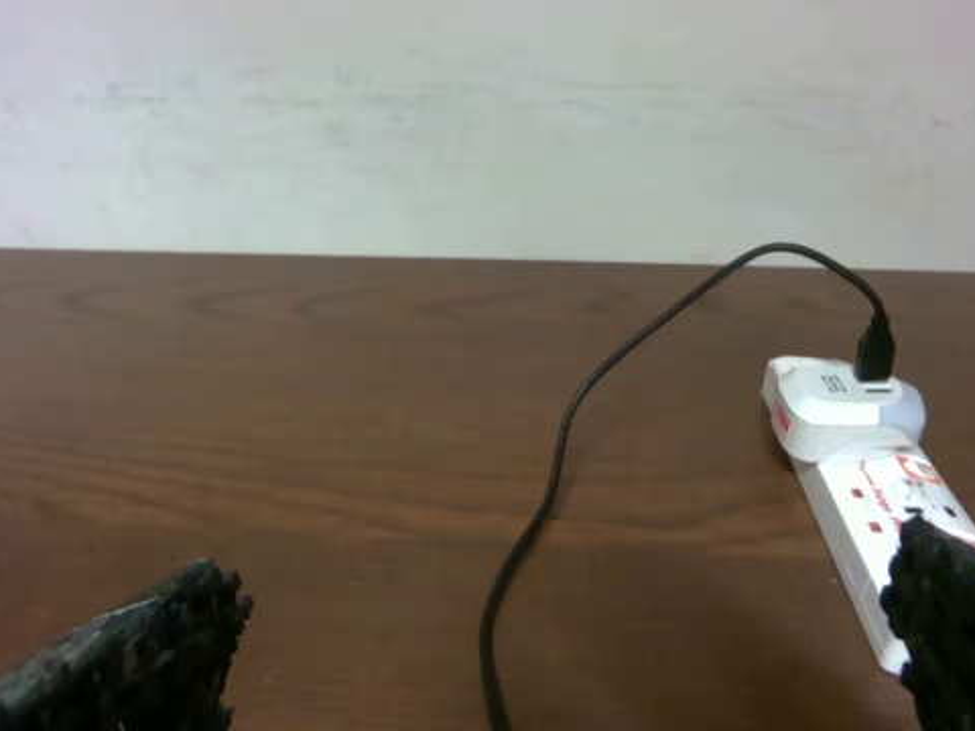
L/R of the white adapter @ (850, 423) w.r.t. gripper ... Right
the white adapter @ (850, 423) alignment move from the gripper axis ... Right by 152 mm, then down by 90 mm
